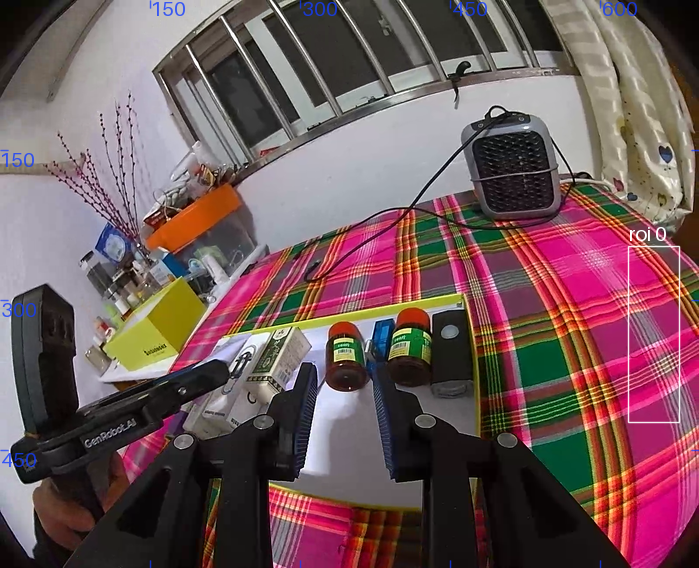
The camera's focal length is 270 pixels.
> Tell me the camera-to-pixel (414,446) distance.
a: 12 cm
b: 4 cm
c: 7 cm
c: 7 cm
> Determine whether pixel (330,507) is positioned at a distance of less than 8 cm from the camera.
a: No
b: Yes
a: No
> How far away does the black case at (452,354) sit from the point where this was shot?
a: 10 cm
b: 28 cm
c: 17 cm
c: 17 cm
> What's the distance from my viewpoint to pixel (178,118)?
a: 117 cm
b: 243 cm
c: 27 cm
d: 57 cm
d: 57 cm
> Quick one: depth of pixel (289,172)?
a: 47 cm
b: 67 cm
b: 67 cm
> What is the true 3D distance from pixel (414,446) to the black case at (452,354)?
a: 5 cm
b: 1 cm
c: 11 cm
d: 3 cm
c: 11 cm
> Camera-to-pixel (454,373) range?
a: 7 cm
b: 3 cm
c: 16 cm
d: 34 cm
c: 16 cm
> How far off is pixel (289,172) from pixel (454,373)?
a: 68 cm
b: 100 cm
a: 68 cm
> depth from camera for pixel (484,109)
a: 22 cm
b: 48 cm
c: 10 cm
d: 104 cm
b: 48 cm
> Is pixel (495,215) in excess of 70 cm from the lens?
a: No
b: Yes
a: No
